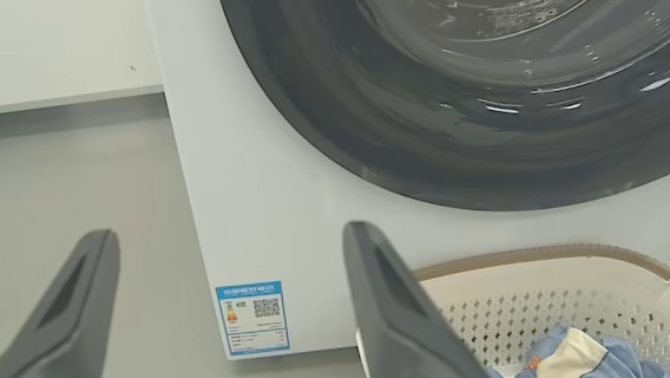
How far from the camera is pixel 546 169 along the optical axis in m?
0.51

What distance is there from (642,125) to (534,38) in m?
0.11

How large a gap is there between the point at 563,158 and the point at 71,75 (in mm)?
883

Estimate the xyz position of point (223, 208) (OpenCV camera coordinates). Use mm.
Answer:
(-102, 18, 519)

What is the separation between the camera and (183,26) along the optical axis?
42.2 cm

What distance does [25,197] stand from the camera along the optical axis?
0.93 meters

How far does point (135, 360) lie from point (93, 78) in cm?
61.3

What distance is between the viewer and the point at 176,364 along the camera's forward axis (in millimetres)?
656

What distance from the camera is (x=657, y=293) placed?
1.906 feet

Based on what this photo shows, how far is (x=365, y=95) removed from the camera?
0.46 m

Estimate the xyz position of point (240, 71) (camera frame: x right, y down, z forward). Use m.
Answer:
(-0.075, -0.092, 0.448)

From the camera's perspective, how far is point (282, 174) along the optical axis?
1.664 feet

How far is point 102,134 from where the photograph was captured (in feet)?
3.65

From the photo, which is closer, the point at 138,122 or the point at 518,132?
the point at 518,132

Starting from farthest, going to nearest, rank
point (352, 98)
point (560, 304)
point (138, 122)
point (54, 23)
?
1. point (138, 122)
2. point (54, 23)
3. point (560, 304)
4. point (352, 98)

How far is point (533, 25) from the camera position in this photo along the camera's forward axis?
0.51 m

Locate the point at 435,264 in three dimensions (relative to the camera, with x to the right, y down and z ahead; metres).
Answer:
(0.093, 0.072, 0.588)

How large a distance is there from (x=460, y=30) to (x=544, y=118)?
96 mm

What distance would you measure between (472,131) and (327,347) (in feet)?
0.94

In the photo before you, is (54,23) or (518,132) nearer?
(518,132)

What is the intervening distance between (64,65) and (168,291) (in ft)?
1.78

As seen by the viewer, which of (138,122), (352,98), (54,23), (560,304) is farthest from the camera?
(138,122)
